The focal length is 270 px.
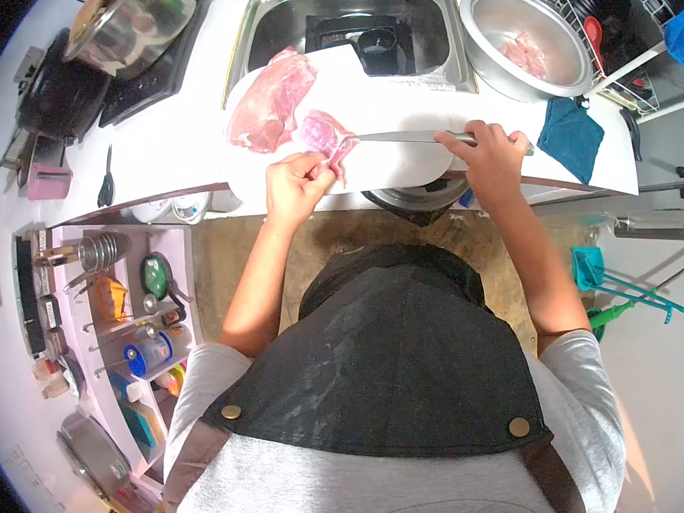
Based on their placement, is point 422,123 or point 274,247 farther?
point 422,123

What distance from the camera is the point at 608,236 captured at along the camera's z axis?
960 millimetres

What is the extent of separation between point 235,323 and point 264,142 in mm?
264

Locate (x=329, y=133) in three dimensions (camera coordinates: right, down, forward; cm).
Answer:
(-2.1, -18.0, 37.4)

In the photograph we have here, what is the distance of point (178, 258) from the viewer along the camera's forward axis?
1323 millimetres

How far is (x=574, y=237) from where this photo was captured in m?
1.091

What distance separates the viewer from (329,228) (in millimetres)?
1357

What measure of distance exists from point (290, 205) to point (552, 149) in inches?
16.92

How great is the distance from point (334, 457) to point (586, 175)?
0.548 m

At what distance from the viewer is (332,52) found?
0.377m

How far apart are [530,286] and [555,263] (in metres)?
0.046

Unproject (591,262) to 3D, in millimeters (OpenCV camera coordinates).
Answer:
(1344, 29, 1023)

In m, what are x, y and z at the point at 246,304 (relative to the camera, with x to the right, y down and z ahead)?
(-0.120, 0.059, 0.326)

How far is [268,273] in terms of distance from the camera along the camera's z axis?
33.3cm

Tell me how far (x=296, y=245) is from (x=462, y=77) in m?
1.181

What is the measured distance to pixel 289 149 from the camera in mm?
402

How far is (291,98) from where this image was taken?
37.6cm

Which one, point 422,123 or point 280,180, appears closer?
point 280,180

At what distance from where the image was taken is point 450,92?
1.206ft

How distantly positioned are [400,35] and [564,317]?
0.631 m
